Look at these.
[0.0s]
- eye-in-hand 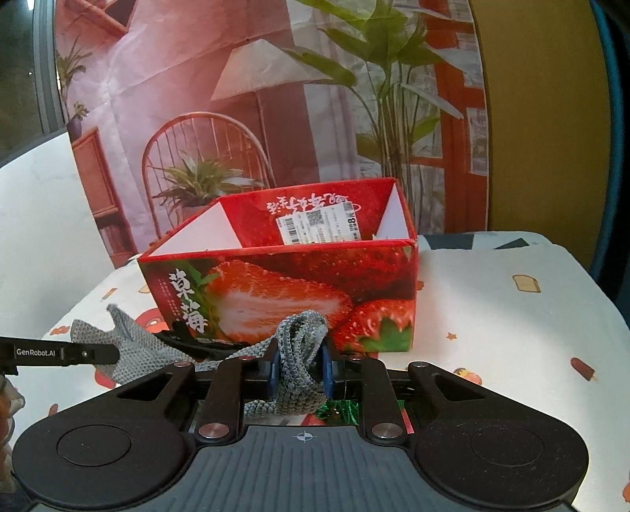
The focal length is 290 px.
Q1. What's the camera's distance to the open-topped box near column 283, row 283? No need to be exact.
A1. 28 centimeters.

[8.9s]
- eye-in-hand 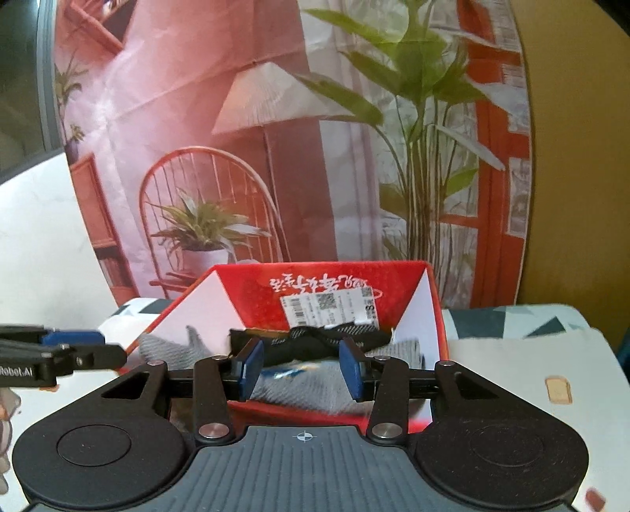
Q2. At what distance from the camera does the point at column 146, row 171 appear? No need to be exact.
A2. 65 centimeters.

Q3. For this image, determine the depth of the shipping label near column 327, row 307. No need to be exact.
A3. 41 centimeters.

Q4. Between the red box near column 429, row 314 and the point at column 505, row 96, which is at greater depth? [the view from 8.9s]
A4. The point at column 505, row 96.

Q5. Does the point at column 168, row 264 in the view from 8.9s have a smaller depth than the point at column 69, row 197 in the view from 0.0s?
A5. Yep.

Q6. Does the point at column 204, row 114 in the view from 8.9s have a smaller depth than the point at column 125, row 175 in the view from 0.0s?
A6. Yep.

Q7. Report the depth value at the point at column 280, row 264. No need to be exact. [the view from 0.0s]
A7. 27 centimeters.

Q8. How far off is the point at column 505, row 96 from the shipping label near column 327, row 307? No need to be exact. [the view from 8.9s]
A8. 48 centimeters.

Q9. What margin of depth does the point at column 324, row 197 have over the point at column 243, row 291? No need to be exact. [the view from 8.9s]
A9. 12 centimeters.

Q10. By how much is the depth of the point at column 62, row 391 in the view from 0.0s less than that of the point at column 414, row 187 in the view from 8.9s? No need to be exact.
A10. 18 centimeters.

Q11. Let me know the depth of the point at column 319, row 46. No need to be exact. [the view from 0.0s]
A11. 49 centimeters.

